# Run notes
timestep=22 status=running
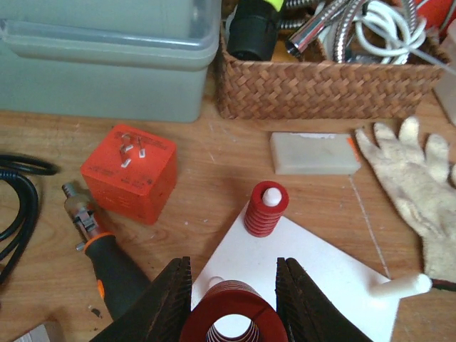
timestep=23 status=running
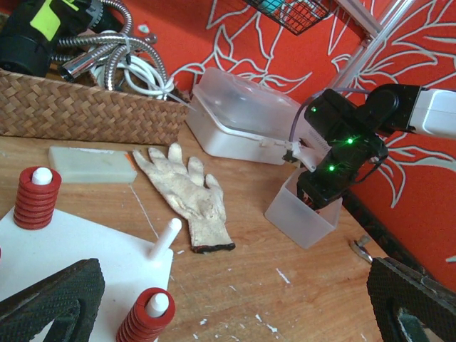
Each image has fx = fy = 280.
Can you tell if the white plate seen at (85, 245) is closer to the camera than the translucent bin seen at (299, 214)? Yes
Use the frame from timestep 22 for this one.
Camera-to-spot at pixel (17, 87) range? Around 10.7 in
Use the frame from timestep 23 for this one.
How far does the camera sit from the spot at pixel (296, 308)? Around 14.4 in
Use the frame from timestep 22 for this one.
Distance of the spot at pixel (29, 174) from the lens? Around 10.8 in
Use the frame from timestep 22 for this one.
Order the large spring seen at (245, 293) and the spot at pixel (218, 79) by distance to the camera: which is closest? The large spring seen at (245, 293)
